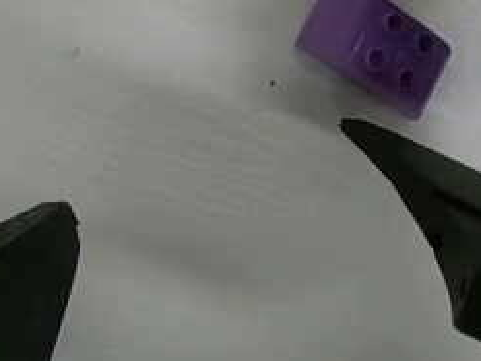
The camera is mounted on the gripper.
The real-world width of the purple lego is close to 3 cm.
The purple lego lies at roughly 29 cm from the camera.
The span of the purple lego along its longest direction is 6 cm.
